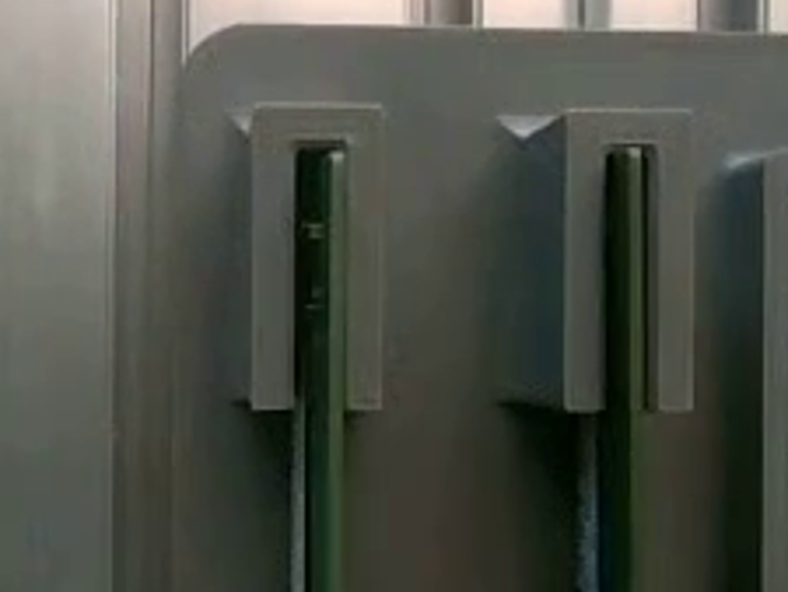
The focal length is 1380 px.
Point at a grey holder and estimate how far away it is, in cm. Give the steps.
Location: (555, 299)
Opposite edges: (598, 110), (598, 408)
Apparent size = 408 − 110 = 298 px
Actual size ≈ 3.5 cm
Depth = focal length × actual size / apparent size = 1380 × 3.5 / 298 = 16.2 cm
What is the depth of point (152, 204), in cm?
18.8
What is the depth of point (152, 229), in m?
0.188
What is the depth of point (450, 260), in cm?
18.2
